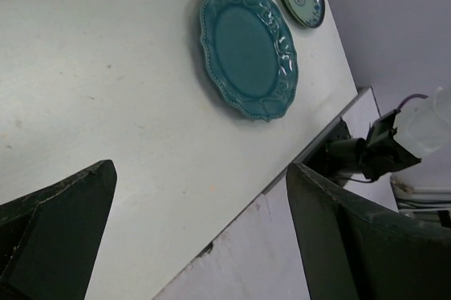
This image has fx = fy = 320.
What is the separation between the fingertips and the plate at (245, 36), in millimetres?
345

